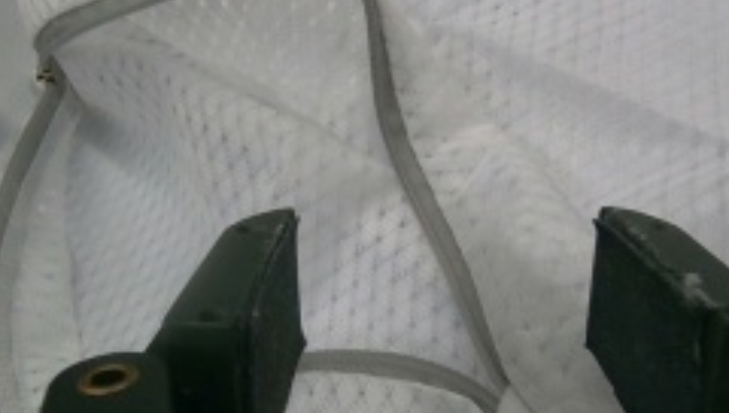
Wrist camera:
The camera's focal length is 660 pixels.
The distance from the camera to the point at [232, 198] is 0.186m.
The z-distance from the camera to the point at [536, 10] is 0.196m.
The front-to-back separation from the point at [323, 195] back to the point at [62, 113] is 0.047m.
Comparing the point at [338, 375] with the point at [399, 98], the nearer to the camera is the point at [338, 375].
